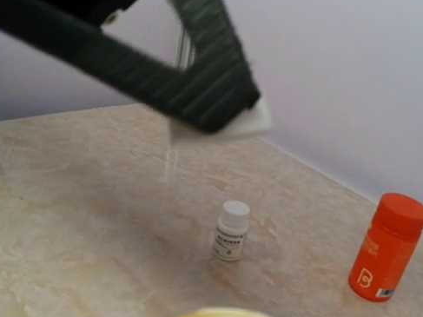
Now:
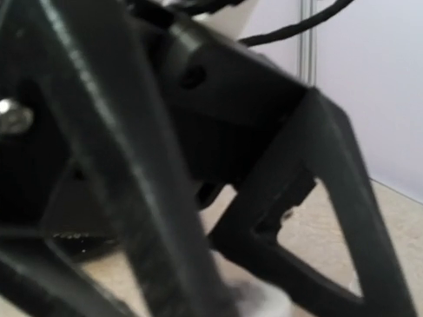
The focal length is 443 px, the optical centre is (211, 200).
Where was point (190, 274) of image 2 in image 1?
moved
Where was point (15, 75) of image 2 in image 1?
moved
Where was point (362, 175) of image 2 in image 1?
moved
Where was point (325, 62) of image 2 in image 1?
hidden
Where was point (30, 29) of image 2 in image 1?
moved
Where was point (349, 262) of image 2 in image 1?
[219, 204]
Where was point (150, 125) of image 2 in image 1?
moved
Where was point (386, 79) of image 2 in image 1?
[272, 32]
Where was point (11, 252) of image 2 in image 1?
moved
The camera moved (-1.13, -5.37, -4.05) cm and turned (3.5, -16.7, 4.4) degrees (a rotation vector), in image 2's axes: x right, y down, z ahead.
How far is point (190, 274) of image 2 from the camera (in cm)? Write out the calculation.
Match in image 1: it moved, so can't triangulate
Depth by eye: about 5.9 cm
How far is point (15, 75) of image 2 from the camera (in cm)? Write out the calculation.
Match in image 1: it moved, so can't triangulate
Depth by eye: about 7.1 cm
